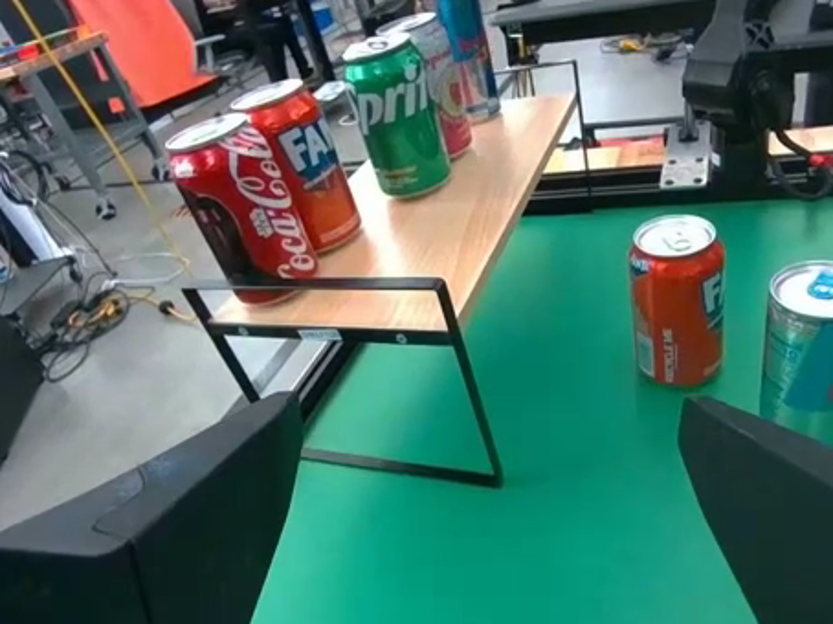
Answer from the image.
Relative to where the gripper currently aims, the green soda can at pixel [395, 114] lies 4 centimeters to the left and 4 centimeters up.
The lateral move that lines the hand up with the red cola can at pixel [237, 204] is 14 centimeters to the left.
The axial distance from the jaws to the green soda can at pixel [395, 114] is 39 centimeters.
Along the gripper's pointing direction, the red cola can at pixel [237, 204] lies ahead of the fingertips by 28 centimeters.
